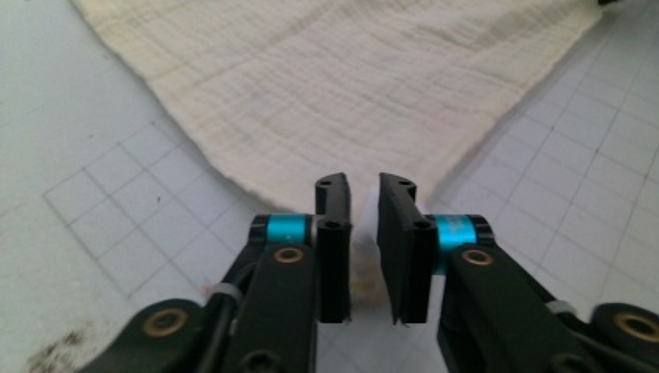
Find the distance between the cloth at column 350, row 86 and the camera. 19.4 cm.
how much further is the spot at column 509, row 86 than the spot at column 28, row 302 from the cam 6.6 cm.
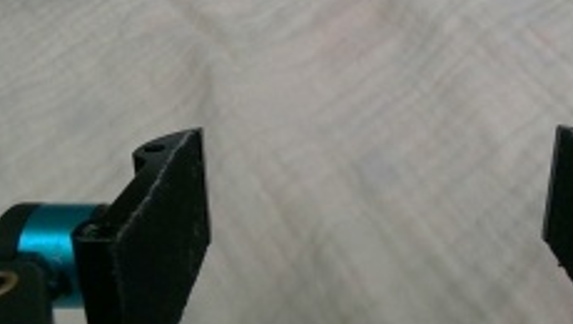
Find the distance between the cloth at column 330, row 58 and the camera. 20.1 cm.
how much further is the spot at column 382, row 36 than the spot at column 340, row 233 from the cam 4.3 cm.
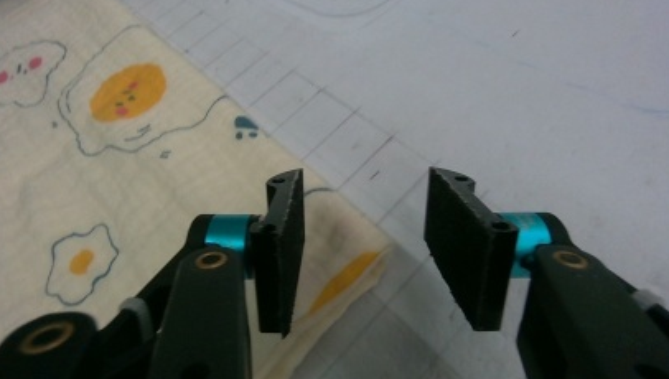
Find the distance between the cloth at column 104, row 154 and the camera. 15.6 cm.
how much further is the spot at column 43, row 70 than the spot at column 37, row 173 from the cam 3.6 cm.
